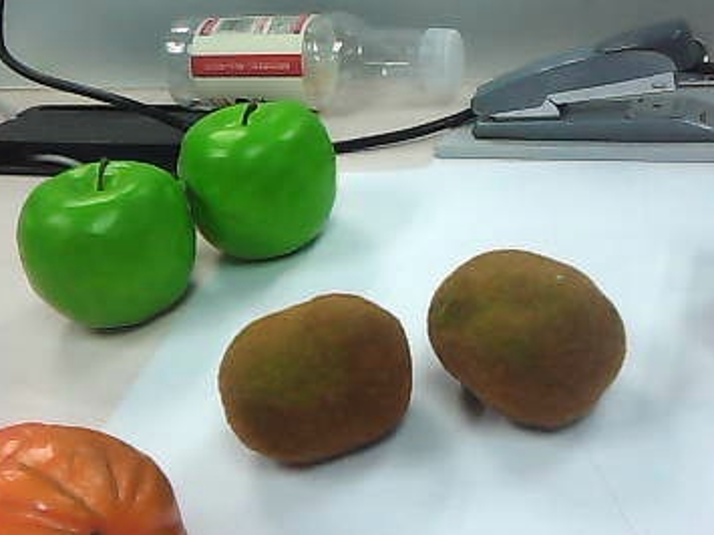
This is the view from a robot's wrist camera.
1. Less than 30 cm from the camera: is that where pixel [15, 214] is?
No
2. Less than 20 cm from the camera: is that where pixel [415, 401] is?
No
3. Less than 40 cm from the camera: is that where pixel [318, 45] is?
No
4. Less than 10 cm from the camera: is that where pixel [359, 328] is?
No
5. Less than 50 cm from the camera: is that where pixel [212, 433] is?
Yes
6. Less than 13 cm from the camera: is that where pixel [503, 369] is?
No
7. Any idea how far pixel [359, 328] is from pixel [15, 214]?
33.6 cm
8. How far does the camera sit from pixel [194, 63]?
61.4 cm
